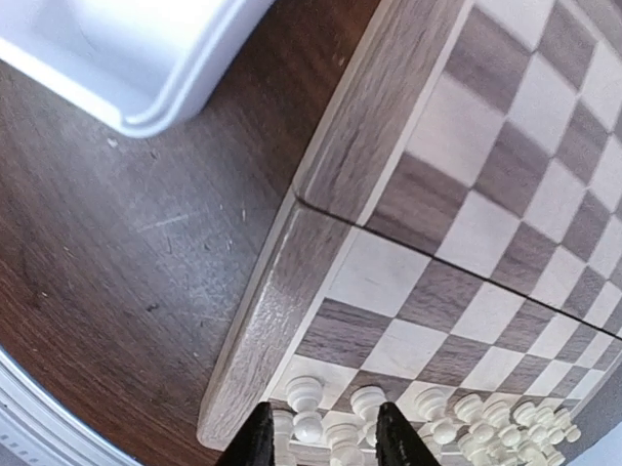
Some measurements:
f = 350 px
Between the spot at (x=124, y=116) and the spot at (x=413, y=326), which is at greater depth? Answer: The spot at (x=413, y=326)
Compute the depth of the spot at (x=162, y=110) in camera coordinates. Roughly is fine. Answer: 8 cm
Checking: how far is the spot at (x=205, y=321) from my camera right now? Roughly is fine. Answer: 15 cm
What's the distance to the spot at (x=596, y=359) from the camera position? Roughly is fine. Answer: 18 cm
Along the viewing direction, how far away is the spot at (x=583, y=413)? Roughly is fine. Answer: 26 cm
Let me know whether the spot at (x=417, y=340) is farther from the camera than 30 cm. Return a boolean. Answer: False
Q: distance between the spot at (x=583, y=413) and the spot at (x=124, y=116)? Roughly is fine. Answer: 45 cm
